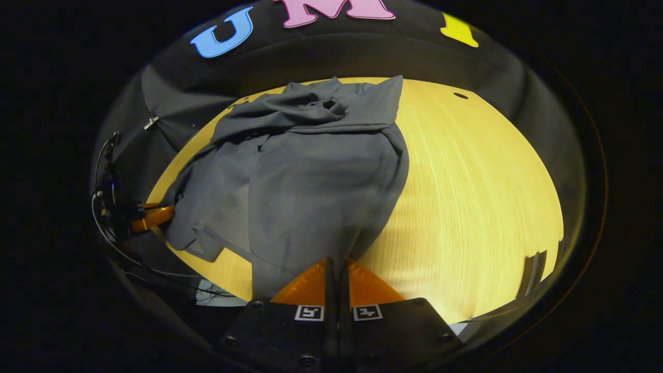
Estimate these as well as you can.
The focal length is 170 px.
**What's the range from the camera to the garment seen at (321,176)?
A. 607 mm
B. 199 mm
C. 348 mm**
B

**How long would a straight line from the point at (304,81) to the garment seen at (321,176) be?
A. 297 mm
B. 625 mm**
B

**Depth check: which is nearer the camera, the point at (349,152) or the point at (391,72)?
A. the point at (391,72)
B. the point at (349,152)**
B

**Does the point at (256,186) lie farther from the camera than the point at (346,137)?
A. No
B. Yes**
A

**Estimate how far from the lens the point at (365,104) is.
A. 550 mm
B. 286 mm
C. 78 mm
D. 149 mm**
B

